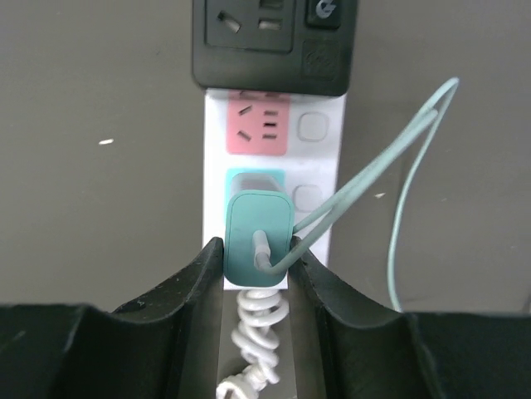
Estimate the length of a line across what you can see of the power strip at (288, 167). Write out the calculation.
Actual size ≈ 7.7 cm
Opposite edges: (204, 166), (337, 169)
Size in the image = √((337 − 204)² + (169 − 166)²) = 133 px
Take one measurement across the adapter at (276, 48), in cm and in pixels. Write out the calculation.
Actual size ≈ 5.8 cm
Opposite edges: (192, 48), (353, 48)
Size in the image = 353 − 192 = 161 px
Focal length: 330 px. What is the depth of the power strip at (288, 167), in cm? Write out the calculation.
Distance from the camera = focal length × actual size ÷ size in the image = 330 × 7.7 ÷ 133 = 19.1 cm
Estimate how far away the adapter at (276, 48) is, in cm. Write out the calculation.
Distance from the camera = focal length × actual size ÷ size in the image = 330 × 5.8 ÷ 161 = 11.9 cm
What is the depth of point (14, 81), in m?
0.18
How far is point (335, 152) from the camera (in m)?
0.19
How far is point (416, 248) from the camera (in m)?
0.25
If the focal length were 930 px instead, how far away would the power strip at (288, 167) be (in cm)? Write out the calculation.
Distance from the camera = focal length × actual size ÷ size in the image = 930 × 7.7 ÷ 133 = 53.8 cm
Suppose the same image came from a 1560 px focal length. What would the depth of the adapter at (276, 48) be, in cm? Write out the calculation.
Distance from the camera = focal length × actual size ÷ size in the image = 1560 × 5.8 ÷ 161 = 56.2 cm
